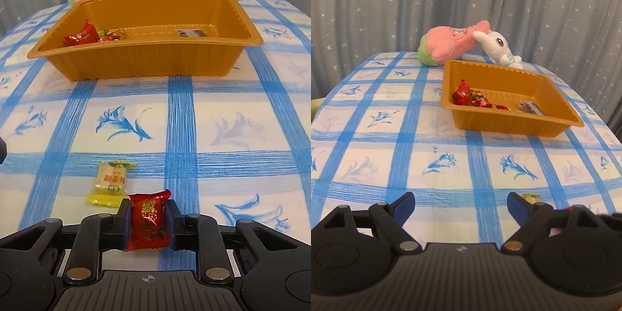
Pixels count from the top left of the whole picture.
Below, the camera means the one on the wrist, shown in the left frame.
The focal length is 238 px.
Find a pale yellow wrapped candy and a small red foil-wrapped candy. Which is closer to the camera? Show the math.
Pale yellow wrapped candy: pixel (111, 183), depth ~ 18.0 cm
Small red foil-wrapped candy: pixel (148, 224), depth ~ 13.0 cm
Comparison: 13.0 < 18.0
Closer to the camera: small red foil-wrapped candy
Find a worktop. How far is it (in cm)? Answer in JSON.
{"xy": [244, 126], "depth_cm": 21.6}
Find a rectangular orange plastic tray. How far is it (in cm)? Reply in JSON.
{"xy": [148, 62], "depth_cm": 26.0}
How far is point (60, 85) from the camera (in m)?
0.303
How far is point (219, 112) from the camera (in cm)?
23.2
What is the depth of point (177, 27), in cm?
36.8
